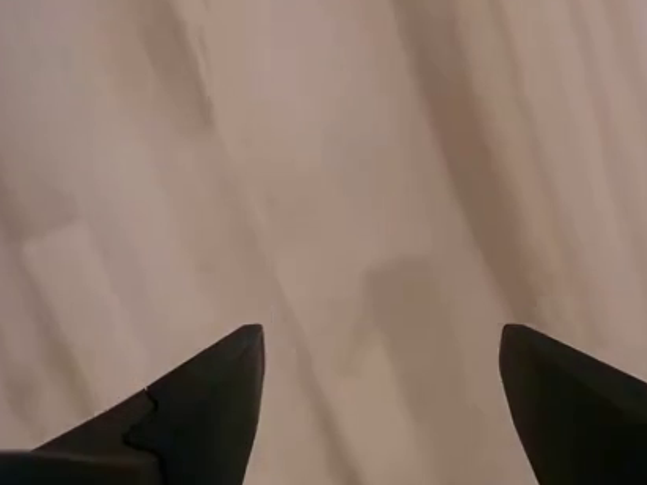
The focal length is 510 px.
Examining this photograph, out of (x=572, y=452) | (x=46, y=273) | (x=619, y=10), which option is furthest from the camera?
(x=46, y=273)

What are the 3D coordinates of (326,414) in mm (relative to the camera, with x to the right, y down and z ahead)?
(2, 104, 306)

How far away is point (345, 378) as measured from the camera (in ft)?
0.99

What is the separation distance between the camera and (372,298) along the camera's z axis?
29.4cm

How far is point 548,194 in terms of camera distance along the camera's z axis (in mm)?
280

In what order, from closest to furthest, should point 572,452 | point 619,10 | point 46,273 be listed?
point 572,452 → point 619,10 → point 46,273

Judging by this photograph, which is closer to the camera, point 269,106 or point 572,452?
point 572,452

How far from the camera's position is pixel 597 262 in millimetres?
284

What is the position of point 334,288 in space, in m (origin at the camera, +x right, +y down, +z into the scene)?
(0.007, 0.027, 0.294)

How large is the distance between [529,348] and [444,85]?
0.21m

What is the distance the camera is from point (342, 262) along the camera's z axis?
0.29 m

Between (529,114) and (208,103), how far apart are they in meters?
0.17

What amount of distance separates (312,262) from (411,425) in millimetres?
117

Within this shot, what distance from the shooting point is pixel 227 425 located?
0.261 ft

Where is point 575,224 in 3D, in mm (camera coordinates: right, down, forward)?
(142, -10, 282)

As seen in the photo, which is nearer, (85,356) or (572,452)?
(572,452)

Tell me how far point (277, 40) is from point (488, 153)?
0.13 metres

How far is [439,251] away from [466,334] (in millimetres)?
52

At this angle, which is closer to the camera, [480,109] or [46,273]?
[480,109]

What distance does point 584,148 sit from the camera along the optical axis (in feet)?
0.90

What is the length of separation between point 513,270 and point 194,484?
0.833 ft

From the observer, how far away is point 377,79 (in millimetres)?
276

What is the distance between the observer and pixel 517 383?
0.318 feet
